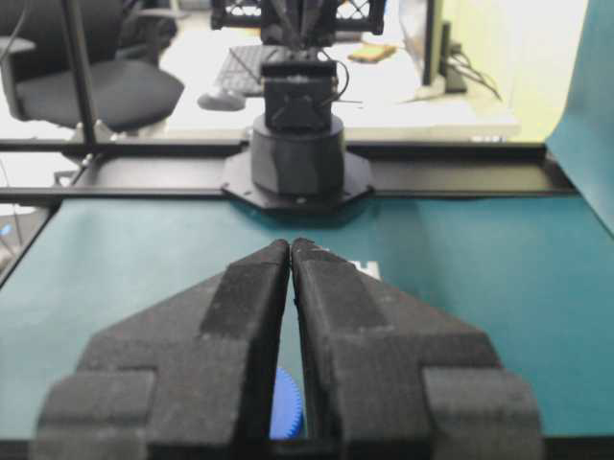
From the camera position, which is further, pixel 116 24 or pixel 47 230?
pixel 116 24

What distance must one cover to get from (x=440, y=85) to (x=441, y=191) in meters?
0.52

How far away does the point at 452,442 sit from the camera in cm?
6.6

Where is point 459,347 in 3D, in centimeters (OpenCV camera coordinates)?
(2.0, 1.4, 7.9)

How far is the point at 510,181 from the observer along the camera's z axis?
0.89 metres

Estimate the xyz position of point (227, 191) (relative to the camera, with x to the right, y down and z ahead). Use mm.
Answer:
(-98, -63, 812)

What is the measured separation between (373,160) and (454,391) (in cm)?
89.4

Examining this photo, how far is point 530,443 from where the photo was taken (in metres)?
0.07

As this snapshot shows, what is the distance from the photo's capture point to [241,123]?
1.10 metres

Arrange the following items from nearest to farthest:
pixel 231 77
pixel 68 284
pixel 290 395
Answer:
pixel 290 395 → pixel 68 284 → pixel 231 77

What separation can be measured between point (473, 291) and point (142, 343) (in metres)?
0.61

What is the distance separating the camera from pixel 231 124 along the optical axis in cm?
109.9

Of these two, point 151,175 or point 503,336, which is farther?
point 151,175

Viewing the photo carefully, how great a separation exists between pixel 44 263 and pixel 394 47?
3.625 ft

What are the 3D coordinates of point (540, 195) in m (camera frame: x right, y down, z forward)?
(0.326, -0.061, 0.856)

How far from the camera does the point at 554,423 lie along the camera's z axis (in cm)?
50.6

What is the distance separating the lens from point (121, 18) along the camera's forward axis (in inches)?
78.13

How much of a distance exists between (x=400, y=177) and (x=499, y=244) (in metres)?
0.21

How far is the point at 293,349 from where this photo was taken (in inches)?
22.61

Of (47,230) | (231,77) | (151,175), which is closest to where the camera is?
(47,230)

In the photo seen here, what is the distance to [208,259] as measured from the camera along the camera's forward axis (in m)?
0.71

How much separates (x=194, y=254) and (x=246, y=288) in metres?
0.62

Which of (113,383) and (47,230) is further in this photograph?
(47,230)
